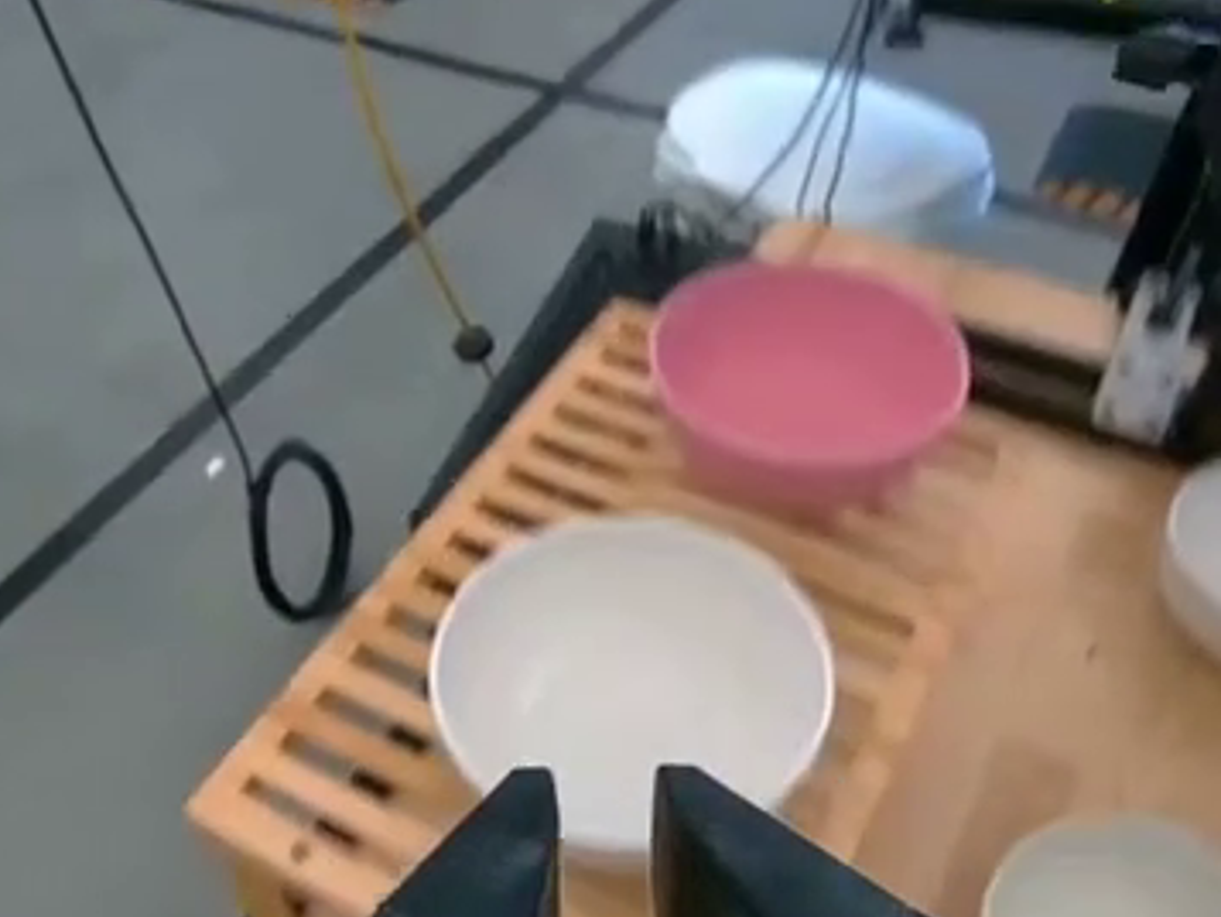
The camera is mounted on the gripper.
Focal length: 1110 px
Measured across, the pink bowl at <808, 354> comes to 14.1 centimeters.
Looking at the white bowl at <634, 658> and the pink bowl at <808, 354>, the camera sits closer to the white bowl.
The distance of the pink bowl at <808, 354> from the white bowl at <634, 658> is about 20.5 centimeters.
